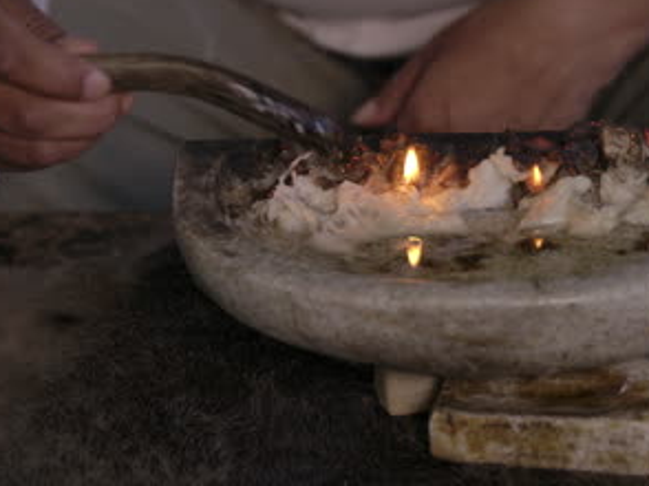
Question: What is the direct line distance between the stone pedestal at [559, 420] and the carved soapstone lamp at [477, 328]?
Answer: Around 2.8 inches

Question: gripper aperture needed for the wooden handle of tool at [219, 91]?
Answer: Around 0.9 inches

